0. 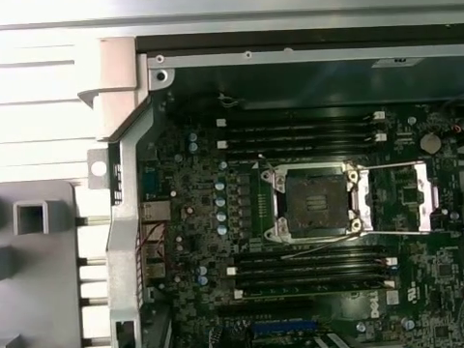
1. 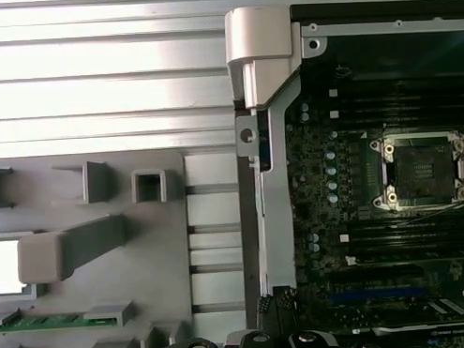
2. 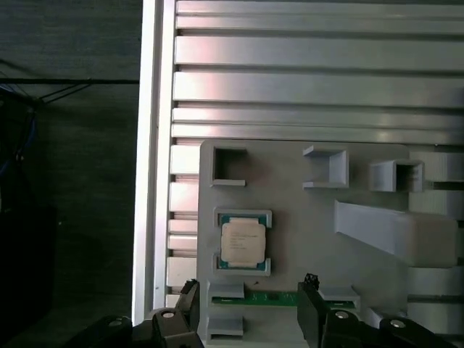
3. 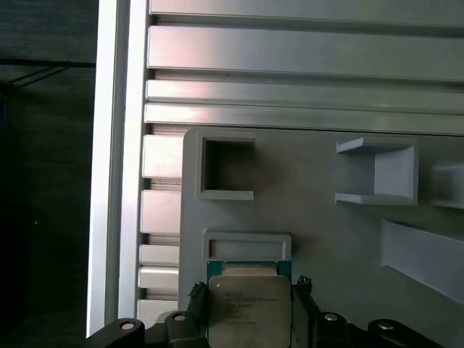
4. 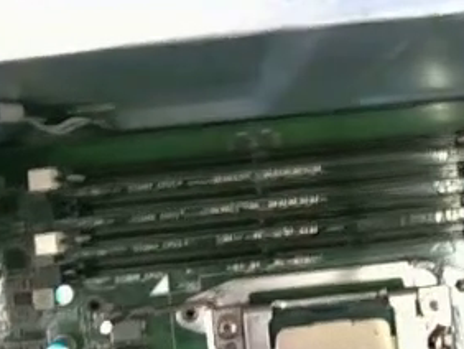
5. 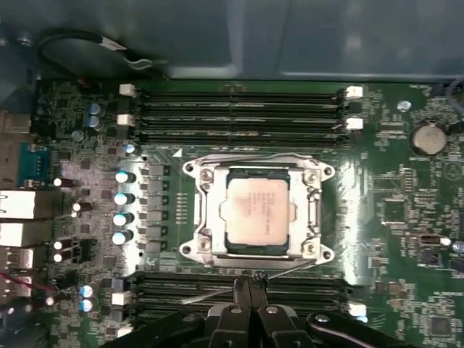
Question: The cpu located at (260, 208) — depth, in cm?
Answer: 18.9 cm

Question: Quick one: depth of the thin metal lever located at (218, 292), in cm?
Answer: 19.1 cm

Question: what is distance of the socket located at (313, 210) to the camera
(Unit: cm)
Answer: 19.0 cm

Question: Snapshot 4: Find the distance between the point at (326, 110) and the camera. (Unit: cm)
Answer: 22.2 cm

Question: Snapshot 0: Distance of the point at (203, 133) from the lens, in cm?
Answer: 36.4 cm

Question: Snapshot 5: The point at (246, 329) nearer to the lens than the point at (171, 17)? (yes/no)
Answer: yes

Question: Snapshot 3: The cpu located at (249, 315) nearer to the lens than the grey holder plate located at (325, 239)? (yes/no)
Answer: yes

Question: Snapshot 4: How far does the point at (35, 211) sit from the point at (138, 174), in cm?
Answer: 3.7 cm

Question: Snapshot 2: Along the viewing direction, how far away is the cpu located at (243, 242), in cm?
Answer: 28.2 cm

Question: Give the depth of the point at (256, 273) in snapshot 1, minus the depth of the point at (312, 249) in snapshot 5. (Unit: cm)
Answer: 16.9 cm

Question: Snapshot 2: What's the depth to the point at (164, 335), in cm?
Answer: 9.2 cm

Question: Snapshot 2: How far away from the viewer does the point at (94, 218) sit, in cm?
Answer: 115.3 cm

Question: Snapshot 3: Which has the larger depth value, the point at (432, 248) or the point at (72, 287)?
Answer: the point at (72, 287)

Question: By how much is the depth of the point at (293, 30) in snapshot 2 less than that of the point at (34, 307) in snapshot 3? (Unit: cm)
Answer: 73.7 cm

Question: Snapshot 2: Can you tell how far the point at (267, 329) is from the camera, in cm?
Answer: 29.5 cm

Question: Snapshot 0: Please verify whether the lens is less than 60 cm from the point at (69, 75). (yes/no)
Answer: yes

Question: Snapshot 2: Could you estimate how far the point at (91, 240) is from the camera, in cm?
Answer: 115.0 cm

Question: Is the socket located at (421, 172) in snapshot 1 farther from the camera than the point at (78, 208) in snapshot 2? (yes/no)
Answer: no

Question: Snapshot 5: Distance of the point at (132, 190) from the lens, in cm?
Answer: 20.1 cm

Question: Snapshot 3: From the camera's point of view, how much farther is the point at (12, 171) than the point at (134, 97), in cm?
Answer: 84.7 cm

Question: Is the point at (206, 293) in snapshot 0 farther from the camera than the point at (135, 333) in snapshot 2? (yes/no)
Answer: yes

